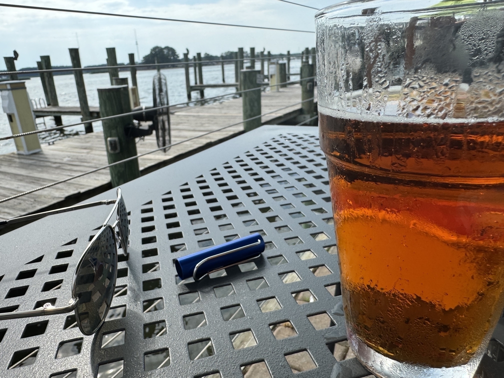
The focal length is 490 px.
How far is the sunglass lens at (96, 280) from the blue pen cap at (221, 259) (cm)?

~7.3 centimetres.

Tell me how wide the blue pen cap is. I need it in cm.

~1.4 centimetres.

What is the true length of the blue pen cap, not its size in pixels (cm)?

~5.6 centimetres.

